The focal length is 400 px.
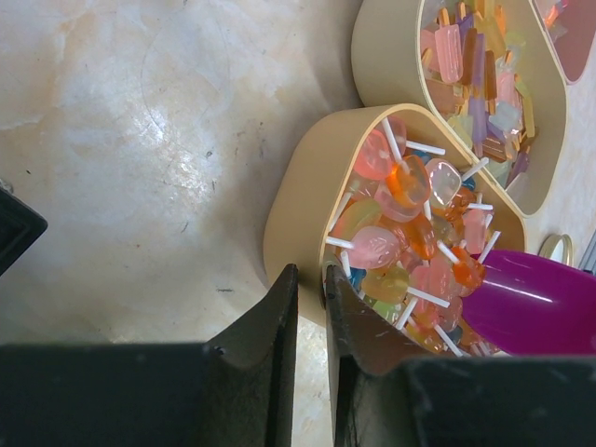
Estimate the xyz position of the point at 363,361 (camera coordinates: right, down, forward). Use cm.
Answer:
(1.1, 2.2, 6.5)

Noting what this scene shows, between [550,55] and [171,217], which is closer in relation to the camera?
[171,217]

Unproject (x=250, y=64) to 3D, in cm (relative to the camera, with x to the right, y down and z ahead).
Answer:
(-1.9, -6.4, 16.2)

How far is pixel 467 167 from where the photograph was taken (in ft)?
0.654

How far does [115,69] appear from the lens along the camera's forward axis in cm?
13.1

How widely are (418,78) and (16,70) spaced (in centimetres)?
13.8

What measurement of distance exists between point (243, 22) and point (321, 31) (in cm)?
4.2

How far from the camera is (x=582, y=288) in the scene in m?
0.205

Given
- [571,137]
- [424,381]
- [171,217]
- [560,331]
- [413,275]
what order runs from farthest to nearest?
[571,137], [560,331], [413,275], [171,217], [424,381]

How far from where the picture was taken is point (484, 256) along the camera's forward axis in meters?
0.218

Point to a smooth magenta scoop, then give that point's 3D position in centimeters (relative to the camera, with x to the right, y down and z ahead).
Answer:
(563, 308), at (14.2, 4.6, 20.9)

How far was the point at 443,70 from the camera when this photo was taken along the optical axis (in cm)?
20.0

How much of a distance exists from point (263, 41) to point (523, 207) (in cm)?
21.0

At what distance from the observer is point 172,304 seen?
0.155 m

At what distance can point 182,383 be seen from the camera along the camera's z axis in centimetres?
3.3

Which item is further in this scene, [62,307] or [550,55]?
[550,55]

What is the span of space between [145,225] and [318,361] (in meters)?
0.119

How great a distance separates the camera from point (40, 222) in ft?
0.348
